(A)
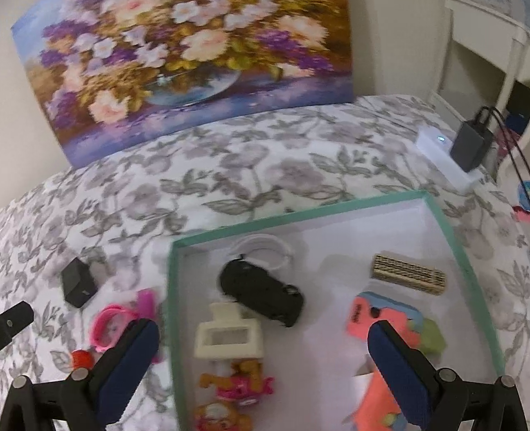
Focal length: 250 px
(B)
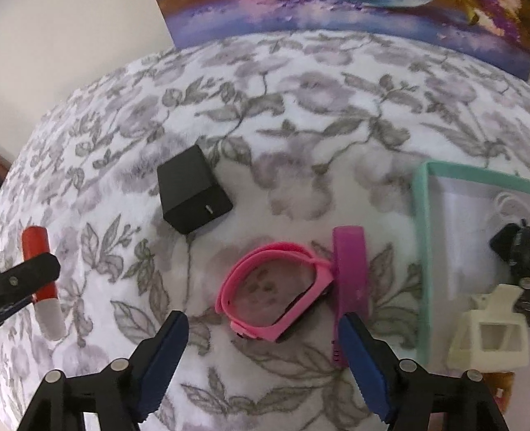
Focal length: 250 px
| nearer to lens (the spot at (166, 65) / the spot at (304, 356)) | spot at (304, 356) |
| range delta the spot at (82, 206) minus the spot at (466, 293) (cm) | 9.4 |
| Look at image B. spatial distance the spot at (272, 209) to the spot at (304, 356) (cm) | 9.5 |
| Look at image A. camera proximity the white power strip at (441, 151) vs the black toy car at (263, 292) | black toy car |
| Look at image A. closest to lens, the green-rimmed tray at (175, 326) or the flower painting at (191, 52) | green-rimmed tray |
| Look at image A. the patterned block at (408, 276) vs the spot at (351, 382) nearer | spot at (351, 382) |
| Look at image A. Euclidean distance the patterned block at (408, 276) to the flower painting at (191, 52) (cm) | 43.0 |
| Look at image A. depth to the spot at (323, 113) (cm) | 40.9 |
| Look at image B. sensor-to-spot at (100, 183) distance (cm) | 21.1 |
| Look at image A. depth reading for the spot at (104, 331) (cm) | 21.9 |
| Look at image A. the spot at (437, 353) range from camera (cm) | 16.8 |
